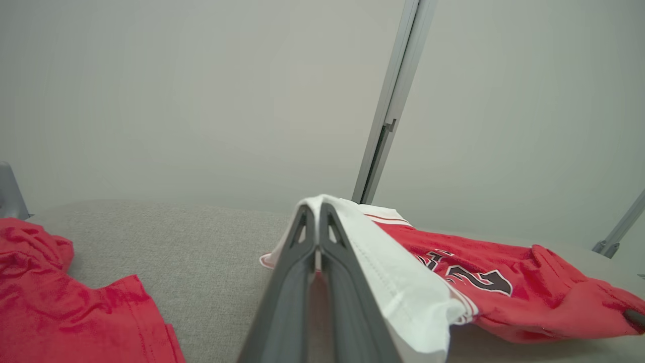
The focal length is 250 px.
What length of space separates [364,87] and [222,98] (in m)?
0.34

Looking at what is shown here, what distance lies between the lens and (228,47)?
53.6 centimetres

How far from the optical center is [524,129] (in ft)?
2.20

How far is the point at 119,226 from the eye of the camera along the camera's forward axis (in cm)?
30.4

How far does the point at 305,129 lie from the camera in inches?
24.97

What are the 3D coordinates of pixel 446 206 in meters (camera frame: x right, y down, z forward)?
(0.395, 0.043, 0.776)

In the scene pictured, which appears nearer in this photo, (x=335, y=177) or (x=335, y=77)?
(x=335, y=77)

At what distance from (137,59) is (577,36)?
1.05 meters

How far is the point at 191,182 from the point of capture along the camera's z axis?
672mm

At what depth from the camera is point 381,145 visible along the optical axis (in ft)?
2.24

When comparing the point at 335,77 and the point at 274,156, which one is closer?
the point at 335,77

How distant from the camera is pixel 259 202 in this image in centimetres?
71.8

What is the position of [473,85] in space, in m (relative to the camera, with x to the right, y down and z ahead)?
(0.386, -0.274, 0.615)

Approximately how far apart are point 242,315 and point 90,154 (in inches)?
26.91

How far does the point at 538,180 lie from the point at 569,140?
0.449 feet

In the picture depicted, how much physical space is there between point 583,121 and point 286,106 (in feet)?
2.76

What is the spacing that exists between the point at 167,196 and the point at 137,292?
0.55 metres

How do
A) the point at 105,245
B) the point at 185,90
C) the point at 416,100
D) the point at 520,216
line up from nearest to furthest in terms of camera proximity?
the point at 105,245
the point at 185,90
the point at 416,100
the point at 520,216

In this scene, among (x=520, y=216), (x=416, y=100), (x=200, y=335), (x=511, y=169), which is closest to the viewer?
(x=200, y=335)

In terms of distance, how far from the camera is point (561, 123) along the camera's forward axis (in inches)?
26.27

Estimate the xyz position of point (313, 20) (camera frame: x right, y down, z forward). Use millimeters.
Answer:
(-17, -377, 528)

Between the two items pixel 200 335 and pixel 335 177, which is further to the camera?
pixel 335 177

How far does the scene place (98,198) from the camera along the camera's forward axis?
2.176ft
